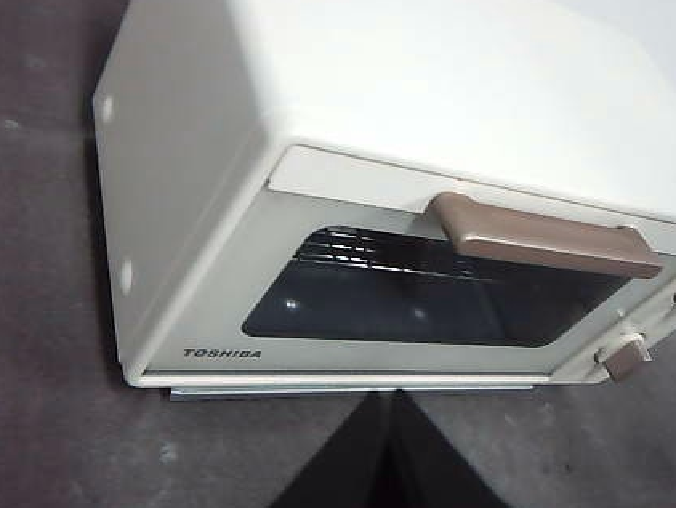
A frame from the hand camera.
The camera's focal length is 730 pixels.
[request] distance from fingertips to the beige handle? In inches, please. Roughly is fine. Digits only.
[reply] 8
[request] Estimate the distance from the fingertips to the oven. In inches, please. Roughly is fine. Digits only.
[reply] 6
